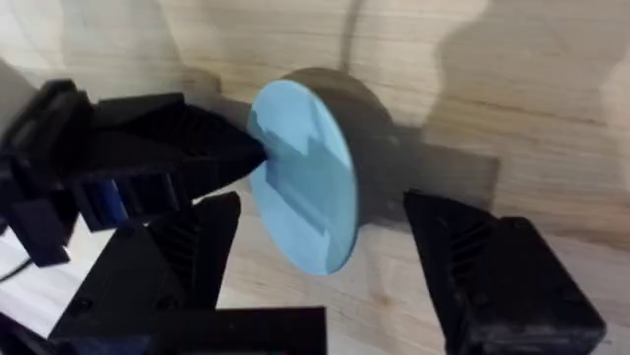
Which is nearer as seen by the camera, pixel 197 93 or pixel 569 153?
pixel 569 153

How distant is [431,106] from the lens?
0.19 meters

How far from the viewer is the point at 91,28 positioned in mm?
272

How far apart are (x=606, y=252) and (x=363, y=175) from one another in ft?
0.43

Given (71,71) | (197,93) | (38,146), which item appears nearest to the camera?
(38,146)

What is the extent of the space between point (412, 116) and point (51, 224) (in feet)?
0.62

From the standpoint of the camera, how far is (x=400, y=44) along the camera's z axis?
183 mm

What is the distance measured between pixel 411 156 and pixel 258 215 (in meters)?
0.13

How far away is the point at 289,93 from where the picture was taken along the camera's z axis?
0.623 ft

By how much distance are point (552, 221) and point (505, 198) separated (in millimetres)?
25

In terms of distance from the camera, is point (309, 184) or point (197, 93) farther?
point (197, 93)

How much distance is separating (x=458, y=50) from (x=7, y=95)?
0.22 meters

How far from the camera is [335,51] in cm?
19.9

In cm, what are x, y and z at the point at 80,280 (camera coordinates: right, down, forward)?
(-31.7, 14.4, 47.5)

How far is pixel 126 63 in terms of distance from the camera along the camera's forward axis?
271 millimetres

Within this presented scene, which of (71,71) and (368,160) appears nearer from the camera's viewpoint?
(368,160)

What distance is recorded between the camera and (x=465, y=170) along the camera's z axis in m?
0.20

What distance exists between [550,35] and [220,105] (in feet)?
0.63

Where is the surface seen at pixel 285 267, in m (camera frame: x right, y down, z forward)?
(-0.027, 0.077, 0.290)

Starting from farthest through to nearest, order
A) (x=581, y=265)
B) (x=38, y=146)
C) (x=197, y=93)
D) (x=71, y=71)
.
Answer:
(x=71, y=71) > (x=197, y=93) > (x=581, y=265) > (x=38, y=146)

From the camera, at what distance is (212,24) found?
0.23 m

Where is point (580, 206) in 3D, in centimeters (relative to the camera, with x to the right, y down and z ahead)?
(12.9, 1.7, 17.8)

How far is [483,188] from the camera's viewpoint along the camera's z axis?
0.20 meters
